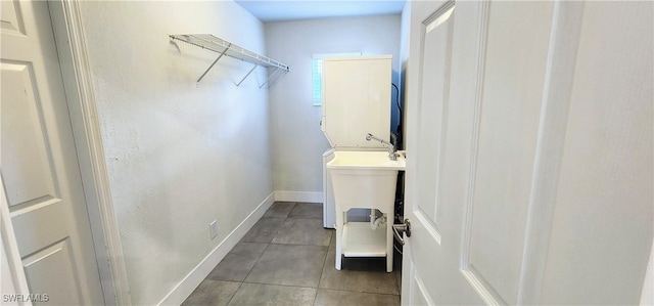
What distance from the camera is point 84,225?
1.23m

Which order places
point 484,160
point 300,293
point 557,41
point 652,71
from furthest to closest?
1. point 300,293
2. point 484,160
3. point 557,41
4. point 652,71

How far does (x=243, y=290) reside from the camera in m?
1.90

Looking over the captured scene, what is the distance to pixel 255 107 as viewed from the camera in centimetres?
298

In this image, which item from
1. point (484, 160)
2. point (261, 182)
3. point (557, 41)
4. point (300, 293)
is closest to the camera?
point (557, 41)

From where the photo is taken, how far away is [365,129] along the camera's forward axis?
102 inches

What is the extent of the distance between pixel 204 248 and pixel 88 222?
0.91 metres

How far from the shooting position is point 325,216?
278cm

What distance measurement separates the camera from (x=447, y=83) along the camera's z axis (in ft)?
2.05

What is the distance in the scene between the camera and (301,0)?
2484mm

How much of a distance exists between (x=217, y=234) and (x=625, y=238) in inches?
92.4

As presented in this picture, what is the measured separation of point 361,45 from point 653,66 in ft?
10.0

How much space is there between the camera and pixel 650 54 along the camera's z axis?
240mm

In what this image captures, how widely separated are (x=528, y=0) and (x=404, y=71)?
7.99 ft

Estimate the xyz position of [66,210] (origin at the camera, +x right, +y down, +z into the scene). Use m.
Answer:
(-1.13, 0.25, 1.16)

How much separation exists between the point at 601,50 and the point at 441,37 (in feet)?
1.31

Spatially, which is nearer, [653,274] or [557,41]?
[653,274]

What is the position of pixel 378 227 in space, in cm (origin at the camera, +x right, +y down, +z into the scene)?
(47, 68, 242)

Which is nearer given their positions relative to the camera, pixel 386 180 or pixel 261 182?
pixel 386 180

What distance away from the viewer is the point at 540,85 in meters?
0.36

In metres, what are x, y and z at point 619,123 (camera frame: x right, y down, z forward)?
(0.29, -0.03, 0.27)

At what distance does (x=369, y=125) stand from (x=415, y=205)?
177 centimetres

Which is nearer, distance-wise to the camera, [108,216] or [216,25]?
[108,216]
